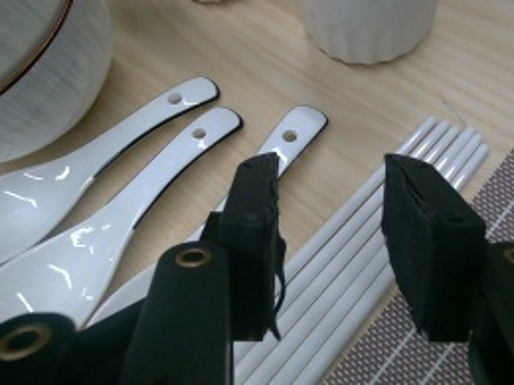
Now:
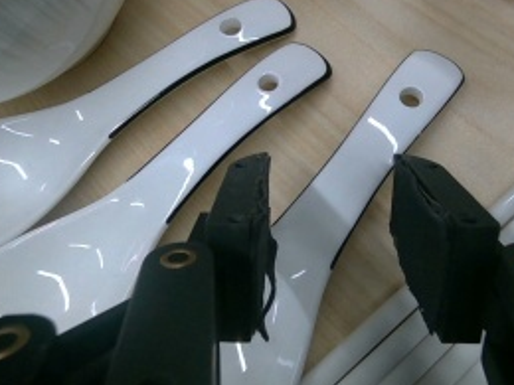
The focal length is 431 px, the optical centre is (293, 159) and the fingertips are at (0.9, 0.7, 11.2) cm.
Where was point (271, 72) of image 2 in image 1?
[201, 126]
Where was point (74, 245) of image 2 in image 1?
[69, 251]
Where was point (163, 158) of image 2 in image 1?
[130, 187]
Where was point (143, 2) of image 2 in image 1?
[116, 85]
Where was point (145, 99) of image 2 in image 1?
[118, 150]
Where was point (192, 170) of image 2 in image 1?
[150, 193]
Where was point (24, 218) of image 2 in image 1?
[34, 236]
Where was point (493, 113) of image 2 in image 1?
[347, 142]
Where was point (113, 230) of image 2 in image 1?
[96, 238]
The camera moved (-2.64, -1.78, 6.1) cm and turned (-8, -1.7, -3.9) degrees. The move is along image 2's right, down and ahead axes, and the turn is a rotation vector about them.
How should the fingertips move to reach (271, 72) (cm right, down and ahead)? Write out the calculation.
Match in image 1: (201, 126)
Lens distortion: small
Corrected for the turn = (201, 126) rotated by (8, 1.7, 3.9) degrees = (217, 59)
Disparity in x = 217 - 271 = -54 px
Pixels from centre = 217 - 293 = -76 px
Depth = (focal length * move right - pixels from centre * move ahead) / disparity = (431 * (-2.64) - (-76) * 6.1) / (-54) = (-1137.84 - (-463.6)) / (-54) = -674.24 / (-54) = 12.5 cm
Right of the camera = (x - centre x) * depth / focal length = (271 - 293) * 12.5 / 431 = -0.6 cm
Down from the camera = (y - centre y) * depth / focal length = (72 - 159) * 12.5 / 431 = -2.5 cm
From the fingertips = (right, down, depth) - fingertips = (-0.6, -2.5, 12.5) - (0.9, 0.7, 11.2) = (-1.5, -3.2, 1.3) cm
Is that point where the fingertips would close? no
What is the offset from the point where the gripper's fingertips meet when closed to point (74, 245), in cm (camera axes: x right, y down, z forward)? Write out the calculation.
Match in image 1: (69, 251)
Lens distortion: small
Corrected for the turn = (69, 251) rotated by (8, 1.7, 3.9) degrees = (85, 174)
Disparity in y = 174 - 245 = -71 px
Pixels from centre = 174 - 159 = 15 px
Depth = (focal length * move down - pixels from centre * move ahead) / disparity = (431 * (-1.78) - 15 * 6.1) / (-71) = (-767.18 - 91.5) / (-71) = -858.68 / (-71) = 12.1 cm
Right of the camera = (x - centre x) * depth / focal length = (74 - 293) * 12.1 / 431 = -6.1 cm
Down from the camera = (y - centre y) * depth / focal length = (245 - 159) * 12.1 / 431 = 2.4 cm
From the fingertips = (right, down, depth) - fingertips = (-6.1, 2.4, 12.1) - (0.9, 0.7, 11.2) = (-7.0, 1.7, 0.9) cm
Is that point where the fingertips would close? no
